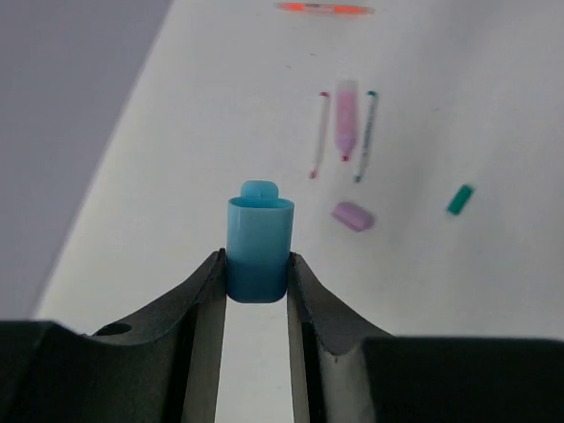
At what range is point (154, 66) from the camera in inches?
25.31

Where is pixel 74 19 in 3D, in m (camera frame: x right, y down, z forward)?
(-0.305, -0.282, 0.543)

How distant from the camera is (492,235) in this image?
36.3 cm

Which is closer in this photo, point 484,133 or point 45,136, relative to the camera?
point 484,133

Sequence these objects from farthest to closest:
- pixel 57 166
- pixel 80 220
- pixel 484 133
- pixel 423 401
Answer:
1. pixel 80 220
2. pixel 57 166
3. pixel 484 133
4. pixel 423 401

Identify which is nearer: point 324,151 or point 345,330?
point 345,330

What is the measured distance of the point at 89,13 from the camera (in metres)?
0.557

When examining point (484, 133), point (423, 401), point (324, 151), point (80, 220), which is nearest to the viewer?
point (423, 401)

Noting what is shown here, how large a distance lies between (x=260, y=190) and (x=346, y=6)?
1.494 feet

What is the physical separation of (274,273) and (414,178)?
1.028 ft

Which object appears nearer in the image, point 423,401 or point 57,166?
point 423,401

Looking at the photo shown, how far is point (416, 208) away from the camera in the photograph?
39.9 cm

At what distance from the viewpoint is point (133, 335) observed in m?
0.069

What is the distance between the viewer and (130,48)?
629 mm

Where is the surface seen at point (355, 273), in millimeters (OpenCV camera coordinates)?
(80, 68, 410)

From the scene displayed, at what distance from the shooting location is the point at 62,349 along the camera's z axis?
0.119 feet

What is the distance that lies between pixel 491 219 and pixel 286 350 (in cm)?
25.5

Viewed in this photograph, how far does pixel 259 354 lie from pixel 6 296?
0.440m

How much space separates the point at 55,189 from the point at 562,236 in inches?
26.45

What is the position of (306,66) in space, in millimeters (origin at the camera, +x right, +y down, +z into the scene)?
(33, -193, 503)

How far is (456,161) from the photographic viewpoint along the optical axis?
39.3 cm

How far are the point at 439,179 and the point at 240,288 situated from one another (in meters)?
0.321

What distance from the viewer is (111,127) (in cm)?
64.4
